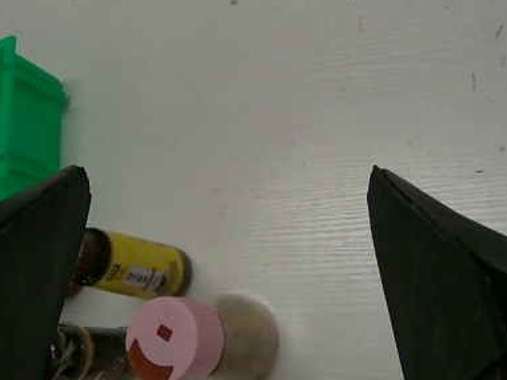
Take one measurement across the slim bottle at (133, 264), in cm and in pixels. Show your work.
Actual span ~ 3.8 cm
Opposite edges: (128, 295), (139, 239)
Span in pixels = sqrt((139 - 128)**2 + (295 - 239)**2) = 57 px
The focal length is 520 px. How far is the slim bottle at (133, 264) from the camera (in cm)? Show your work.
Depth = focal length * actual span / span in pixels = 520 * 3.8 / 57 = 34.7 cm
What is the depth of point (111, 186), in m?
0.475
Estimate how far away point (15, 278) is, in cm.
9.9
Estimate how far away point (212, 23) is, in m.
0.499
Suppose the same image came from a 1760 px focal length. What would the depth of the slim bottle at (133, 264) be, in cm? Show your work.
Depth = focal length * actual span / span in pixels = 1760 * 3.8 / 57 = 117.3 cm
